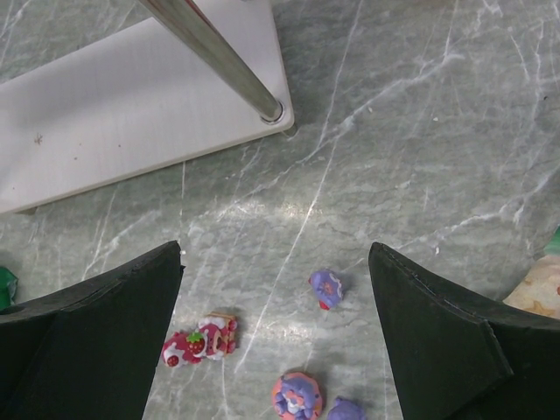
| side offset the purple bunny at [325, 283] | 4.6 centimetres to the right. |
| measured fingertip distance to the silver post | 15.8 centimetres. |
| the purple bunny at [325, 283] camera depth | 36.5 centimetres. |
